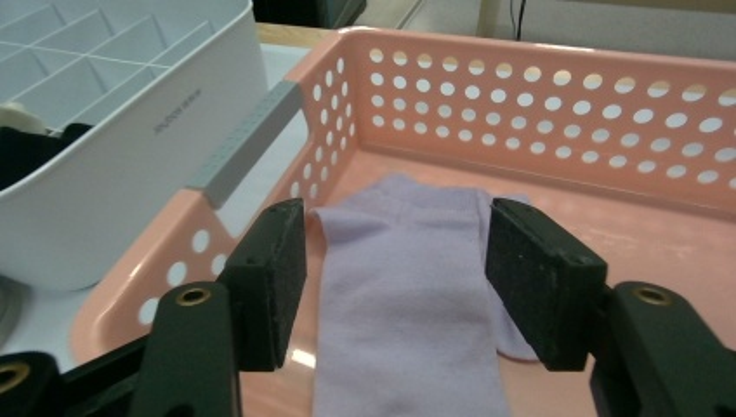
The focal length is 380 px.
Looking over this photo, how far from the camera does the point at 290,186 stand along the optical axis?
0.649 ft

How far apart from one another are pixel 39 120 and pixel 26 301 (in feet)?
0.336

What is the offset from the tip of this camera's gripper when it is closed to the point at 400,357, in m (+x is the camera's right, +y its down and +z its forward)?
(0.006, 0.061, 0.058)

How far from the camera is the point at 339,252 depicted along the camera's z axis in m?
0.201

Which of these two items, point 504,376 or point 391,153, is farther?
point 391,153

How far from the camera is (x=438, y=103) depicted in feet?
0.774

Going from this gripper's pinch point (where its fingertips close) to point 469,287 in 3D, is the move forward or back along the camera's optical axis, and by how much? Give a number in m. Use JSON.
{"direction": "forward", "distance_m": 0.068}

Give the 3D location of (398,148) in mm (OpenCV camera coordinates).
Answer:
(22, -43, 269)

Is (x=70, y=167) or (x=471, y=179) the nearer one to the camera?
(x=70, y=167)

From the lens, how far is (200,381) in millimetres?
50

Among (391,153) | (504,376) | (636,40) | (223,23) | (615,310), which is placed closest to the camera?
(615,310)

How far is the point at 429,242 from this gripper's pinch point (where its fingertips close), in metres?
0.089

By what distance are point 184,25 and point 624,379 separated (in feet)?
1.255

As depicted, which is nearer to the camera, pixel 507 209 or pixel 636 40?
pixel 507 209

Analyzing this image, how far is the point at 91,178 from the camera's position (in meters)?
0.185

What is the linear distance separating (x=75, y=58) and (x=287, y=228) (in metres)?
0.319

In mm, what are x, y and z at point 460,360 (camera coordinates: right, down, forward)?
(42, 67, 167)

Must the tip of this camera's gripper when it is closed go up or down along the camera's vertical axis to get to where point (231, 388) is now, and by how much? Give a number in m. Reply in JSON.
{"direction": "down", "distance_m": 0.017}

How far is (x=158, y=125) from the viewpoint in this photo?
21.7 centimetres

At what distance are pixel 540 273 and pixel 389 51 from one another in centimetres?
18.3

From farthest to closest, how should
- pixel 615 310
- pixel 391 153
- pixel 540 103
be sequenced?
1. pixel 391 153
2. pixel 540 103
3. pixel 615 310

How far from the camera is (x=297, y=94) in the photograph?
7.50 inches

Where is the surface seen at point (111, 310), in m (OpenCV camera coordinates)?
(-0.077, 0.031, 0.113)

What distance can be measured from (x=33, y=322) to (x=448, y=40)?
27.4 centimetres

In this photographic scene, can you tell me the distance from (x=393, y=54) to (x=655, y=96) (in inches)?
5.51

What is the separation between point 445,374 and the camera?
0.164 m

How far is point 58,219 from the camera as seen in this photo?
0.177 meters
